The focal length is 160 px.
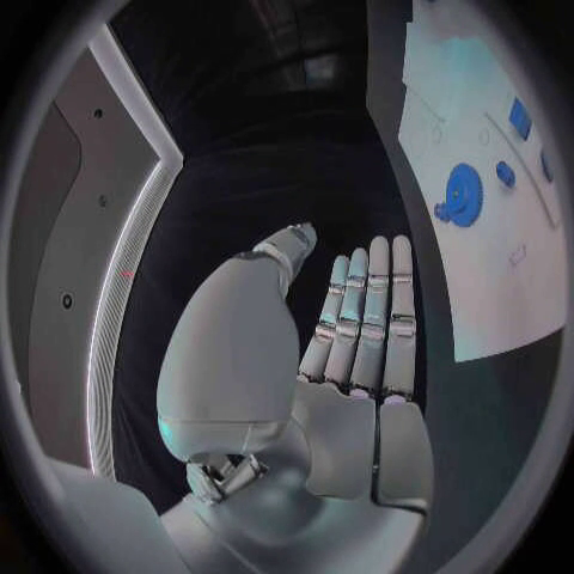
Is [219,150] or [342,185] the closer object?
[342,185]

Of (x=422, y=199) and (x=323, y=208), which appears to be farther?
(x=323, y=208)

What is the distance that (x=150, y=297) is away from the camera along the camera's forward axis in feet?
2.903

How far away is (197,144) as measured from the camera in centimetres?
111.0

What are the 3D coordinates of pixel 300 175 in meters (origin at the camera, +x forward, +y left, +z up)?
(0.851, -0.065, 0.514)

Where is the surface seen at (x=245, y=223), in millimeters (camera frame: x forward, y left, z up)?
(845, 236, 282)

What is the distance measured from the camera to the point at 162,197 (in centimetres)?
108.0

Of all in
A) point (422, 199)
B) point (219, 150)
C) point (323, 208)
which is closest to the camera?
point (422, 199)

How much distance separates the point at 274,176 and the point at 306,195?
0.243 m

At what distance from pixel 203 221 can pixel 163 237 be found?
1.341 feet

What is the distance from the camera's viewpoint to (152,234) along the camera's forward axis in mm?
1034

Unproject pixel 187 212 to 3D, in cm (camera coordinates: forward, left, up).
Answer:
(99.0, 72.7, 43.3)

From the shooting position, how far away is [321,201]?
2.563ft

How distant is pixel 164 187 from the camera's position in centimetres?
108.2

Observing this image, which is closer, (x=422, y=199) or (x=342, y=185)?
(x=422, y=199)

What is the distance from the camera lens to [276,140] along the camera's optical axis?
0.971 meters

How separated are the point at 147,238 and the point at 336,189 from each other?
1.425 meters

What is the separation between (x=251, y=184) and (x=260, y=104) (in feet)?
1.632

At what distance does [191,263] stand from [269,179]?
1.984 ft

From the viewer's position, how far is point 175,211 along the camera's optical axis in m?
1.035

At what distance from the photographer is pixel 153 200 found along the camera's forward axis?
101.7 centimetres

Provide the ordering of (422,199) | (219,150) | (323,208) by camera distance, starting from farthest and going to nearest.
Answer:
(219,150), (323,208), (422,199)

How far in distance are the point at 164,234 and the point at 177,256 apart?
0.918 feet
